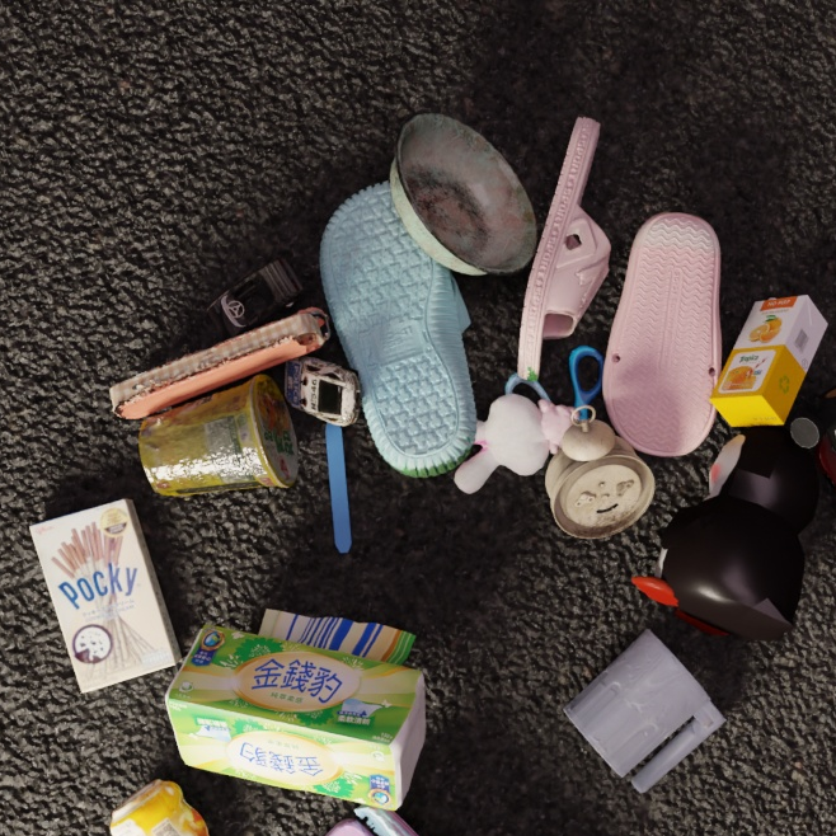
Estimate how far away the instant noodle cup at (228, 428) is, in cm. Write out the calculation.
Edges: (138, 436), (296, 436)
True size ~ 13.3 cm
Apparent size = 296 - 138 = 158 px
Focal length ~ 1170 px
Depth = focal length * true size / apparent size = 1170 * 13.3 / 158 = 98.5 cm
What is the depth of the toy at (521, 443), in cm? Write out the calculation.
Edges: (520, 394), (470, 494)
True size ~ 10.0 cm
Apparent size = sqrt((520 - 470)**2 + (494 - 394)**2) = 112 px
Depth = focal length * true size / apparent size = 1170 * 10.0 / 112 = 104.5 cm
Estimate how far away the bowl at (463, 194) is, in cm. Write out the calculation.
Edges: (410, 119), (513, 273)
True size ~ 16.0 cm
Apparent size = sqrt((513 - 410)**2 + (273 - 119)**2) = 185 px
Depth = focal length * true size / apparent size = 1170 * 16.0 / 185 = 101.2 cm
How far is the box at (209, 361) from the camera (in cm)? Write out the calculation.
Edges: (111, 407), (328, 322)
True size ~ 19.6 cm
Apparent size = sqrt((328 - 111)**2 + (407 - 322)**2) = 233 px
Depth = focal length * true size / apparent size = 1170 * 19.6 / 233 = 98.4 cm
